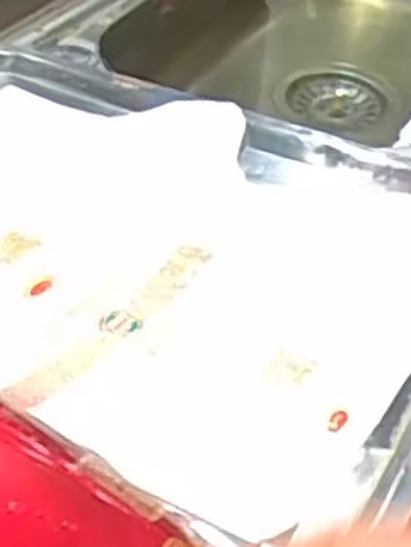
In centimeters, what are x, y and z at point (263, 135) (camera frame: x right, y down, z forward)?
(3.5, -8.3, 58.2)

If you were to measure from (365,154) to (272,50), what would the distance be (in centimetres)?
34.9

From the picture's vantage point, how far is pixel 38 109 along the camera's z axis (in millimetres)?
609

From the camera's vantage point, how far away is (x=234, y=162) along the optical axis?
571 millimetres

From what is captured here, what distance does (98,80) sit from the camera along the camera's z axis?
0.628 meters

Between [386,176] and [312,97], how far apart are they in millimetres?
219

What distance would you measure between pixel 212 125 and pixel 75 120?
0.089 metres

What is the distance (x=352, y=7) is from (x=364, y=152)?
1.153ft

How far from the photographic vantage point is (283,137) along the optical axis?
0.576m

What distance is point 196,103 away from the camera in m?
0.587

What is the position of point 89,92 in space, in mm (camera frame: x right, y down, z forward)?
(-75, -117, 628)

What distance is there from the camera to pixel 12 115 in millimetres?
599

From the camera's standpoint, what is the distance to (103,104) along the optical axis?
2.031ft

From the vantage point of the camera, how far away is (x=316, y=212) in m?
0.557

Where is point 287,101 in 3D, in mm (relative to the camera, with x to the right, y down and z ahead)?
(63, -132, 740)

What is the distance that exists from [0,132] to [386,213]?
0.757ft

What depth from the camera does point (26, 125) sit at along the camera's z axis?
1.936ft
